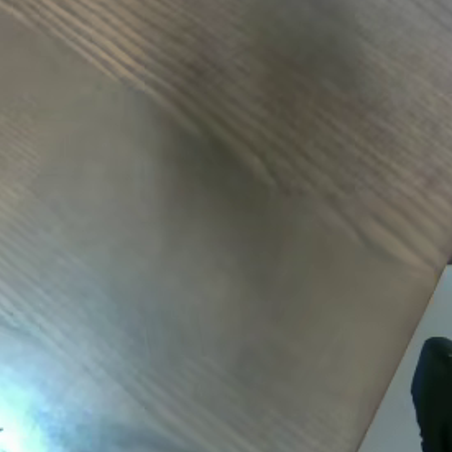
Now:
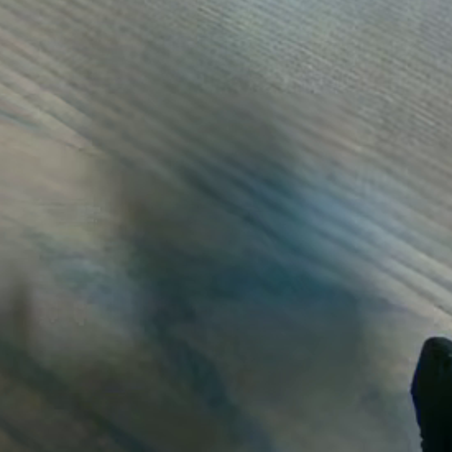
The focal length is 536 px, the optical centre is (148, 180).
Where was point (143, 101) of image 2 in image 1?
[101, 331]
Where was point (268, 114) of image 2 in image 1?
[171, 344]
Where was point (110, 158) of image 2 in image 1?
[78, 366]
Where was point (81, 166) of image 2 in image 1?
[62, 369]
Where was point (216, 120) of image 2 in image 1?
[140, 346]
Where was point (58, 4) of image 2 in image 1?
[61, 262]
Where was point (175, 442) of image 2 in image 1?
out of view
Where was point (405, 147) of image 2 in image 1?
[248, 370]
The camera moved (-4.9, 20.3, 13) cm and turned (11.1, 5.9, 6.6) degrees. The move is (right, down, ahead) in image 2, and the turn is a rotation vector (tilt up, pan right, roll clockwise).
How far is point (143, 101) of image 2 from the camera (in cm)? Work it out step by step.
In image 1: (101, 331)
Lens distortion: small
Corrected for the turn = (101, 331) rotated by (-11.1, -5.9, -6.6) degrees = (64, 462)
Disparity in y = 462 - 101 = 361 px
Pixels from centre = 462 - 180 = 282 px
Depth = (focal length · move down - pixels from centre · move ahead) / disparity = (536 · 20.3 - 282 · 13) / 361 = (10880.8 - 3666) / 361 = 7214.8 / 361 = 20.0 cm
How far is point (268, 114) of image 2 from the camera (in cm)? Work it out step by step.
In image 1: (171, 344)
Lens distortion: small
Corrected for the turn = (171, 344) rotated by (-11.1, -5.9, -6.6) degrees = (142, 465)
Disparity in y = 465 - 114 = 351 px
Pixels from centre = 465 - 180 = 285 px
Depth = (focal length · move down - pixels from centre · move ahead) / disparity = (536 · 20.3 - 285 · 13) / 351 = (10880.8 - 3705) / 351 = 7175.8 / 351 = 20.4 cm
